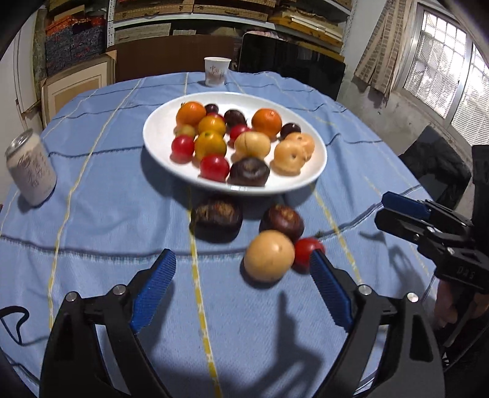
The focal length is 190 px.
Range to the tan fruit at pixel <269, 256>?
about 13.3 centimeters
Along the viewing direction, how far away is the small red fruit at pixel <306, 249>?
about 15.0 centimeters
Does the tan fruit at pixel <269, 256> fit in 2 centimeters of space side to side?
no
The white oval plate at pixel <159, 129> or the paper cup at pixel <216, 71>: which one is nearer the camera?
the white oval plate
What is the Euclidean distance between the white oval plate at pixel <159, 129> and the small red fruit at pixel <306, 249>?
about 23.2 centimeters
